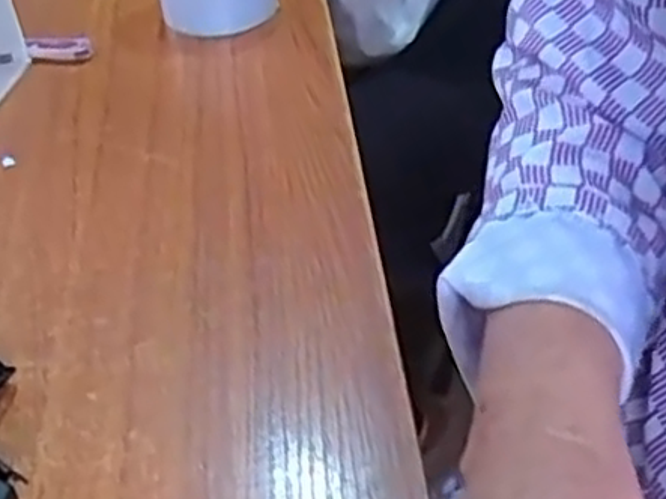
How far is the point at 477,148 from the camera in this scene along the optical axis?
2.707 ft

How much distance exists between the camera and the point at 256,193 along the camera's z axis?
50.9 cm

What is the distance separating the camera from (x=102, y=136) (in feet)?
1.841

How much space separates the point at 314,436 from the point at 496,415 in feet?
0.432

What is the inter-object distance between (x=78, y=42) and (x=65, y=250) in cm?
20.9

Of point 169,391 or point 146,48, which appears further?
point 146,48

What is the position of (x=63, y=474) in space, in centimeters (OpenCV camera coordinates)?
(-11.2, 9.3, 37.5)

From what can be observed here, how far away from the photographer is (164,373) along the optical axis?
16.35 inches

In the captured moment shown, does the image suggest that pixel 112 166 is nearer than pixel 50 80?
Yes

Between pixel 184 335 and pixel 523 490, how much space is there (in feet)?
0.739

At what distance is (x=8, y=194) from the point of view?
1.686 feet

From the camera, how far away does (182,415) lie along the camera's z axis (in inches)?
15.66

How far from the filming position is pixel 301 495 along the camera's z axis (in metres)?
0.368

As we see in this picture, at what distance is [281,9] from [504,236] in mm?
395

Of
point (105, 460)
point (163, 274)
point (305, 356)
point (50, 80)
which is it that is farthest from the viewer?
point (50, 80)

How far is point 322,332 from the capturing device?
1.410ft

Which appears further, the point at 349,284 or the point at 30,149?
the point at 30,149

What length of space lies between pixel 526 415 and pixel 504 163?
12.0 cm

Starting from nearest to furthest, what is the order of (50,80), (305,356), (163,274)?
(305,356), (163,274), (50,80)

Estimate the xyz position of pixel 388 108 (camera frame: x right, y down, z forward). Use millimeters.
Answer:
(47, -120, 790)

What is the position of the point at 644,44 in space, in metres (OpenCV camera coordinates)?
(0.113, -0.075, 0.344)

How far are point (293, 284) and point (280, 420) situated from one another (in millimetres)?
83

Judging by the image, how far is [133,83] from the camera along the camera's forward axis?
1.953 ft
